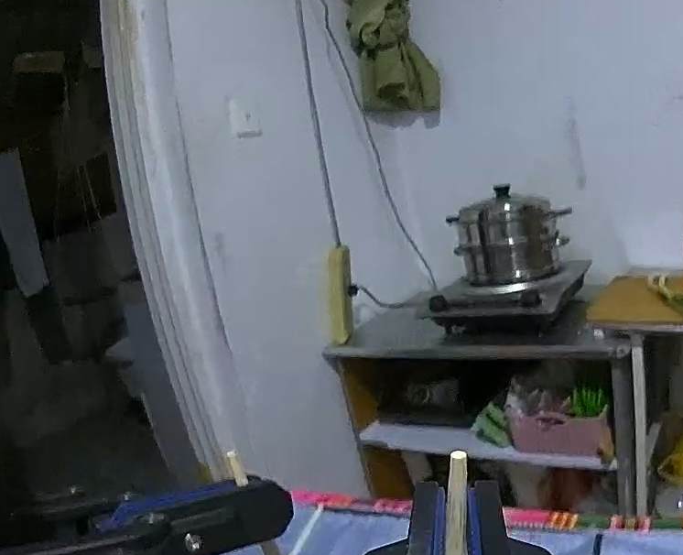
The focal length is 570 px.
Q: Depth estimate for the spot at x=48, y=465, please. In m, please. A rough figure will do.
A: 2.7
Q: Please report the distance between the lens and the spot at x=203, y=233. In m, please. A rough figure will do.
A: 1.2
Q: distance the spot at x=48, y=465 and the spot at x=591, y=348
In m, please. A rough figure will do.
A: 2.9
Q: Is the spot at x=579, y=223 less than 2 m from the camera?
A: Yep.
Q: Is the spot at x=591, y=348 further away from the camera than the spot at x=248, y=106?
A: Nope.
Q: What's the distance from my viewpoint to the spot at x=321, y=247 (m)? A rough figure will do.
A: 1.4
